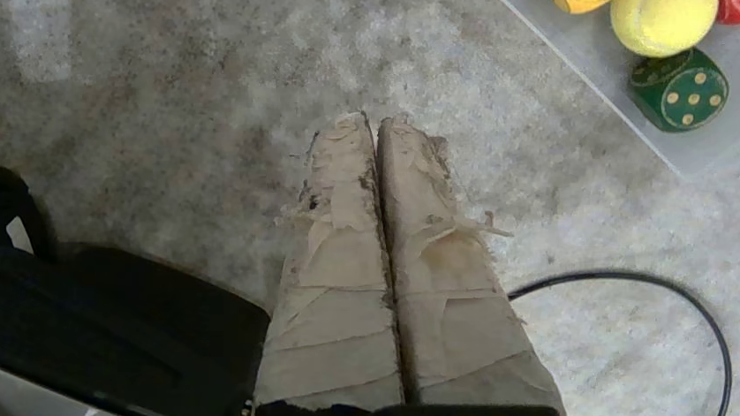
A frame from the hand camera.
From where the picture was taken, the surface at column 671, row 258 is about 542 millimeters away.
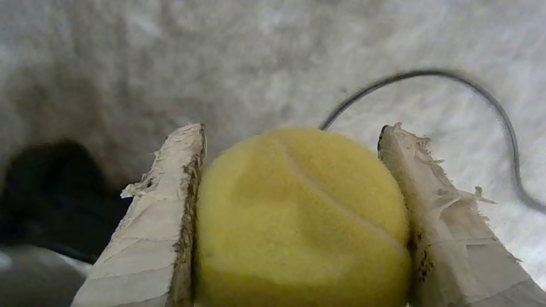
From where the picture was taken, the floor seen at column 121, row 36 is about 453 millimeters away.
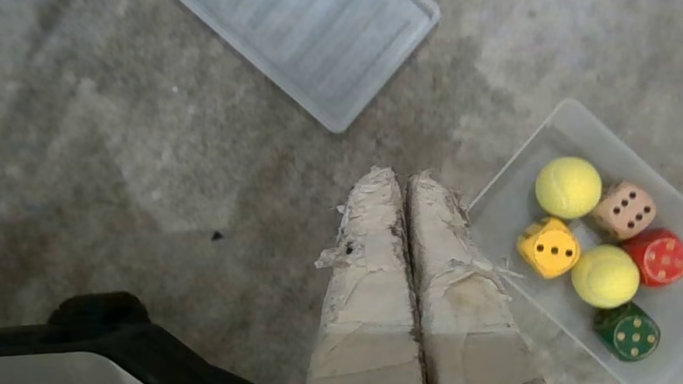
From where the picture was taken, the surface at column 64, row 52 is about 614 millimeters away.
